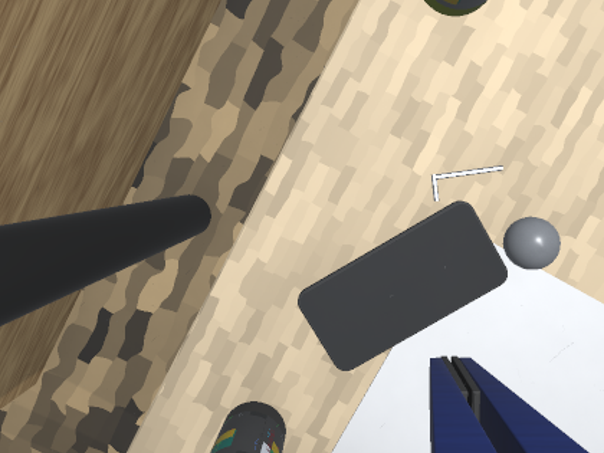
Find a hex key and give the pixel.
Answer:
(459, 174)

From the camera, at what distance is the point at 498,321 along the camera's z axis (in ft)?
1.139

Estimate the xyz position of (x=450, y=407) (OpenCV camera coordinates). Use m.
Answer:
(0.032, 0.038, 0.092)

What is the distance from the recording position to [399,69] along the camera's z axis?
0.330 metres

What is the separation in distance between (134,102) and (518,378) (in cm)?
74.6

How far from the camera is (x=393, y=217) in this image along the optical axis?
345mm

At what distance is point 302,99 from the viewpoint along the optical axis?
3.059 ft

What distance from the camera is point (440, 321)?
1.152 ft

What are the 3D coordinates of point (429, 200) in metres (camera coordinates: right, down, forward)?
(0.101, -0.021, 0.341)

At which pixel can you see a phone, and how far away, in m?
(403, 286), 0.342 m

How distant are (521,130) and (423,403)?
0.768 feet

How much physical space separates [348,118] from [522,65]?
5.47 inches

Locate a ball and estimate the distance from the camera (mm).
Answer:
[531,243], 300 mm

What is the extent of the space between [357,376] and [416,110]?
21.9 centimetres

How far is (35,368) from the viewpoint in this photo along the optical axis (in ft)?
3.333

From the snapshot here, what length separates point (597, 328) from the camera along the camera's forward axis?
341 mm

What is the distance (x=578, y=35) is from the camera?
0.315 m
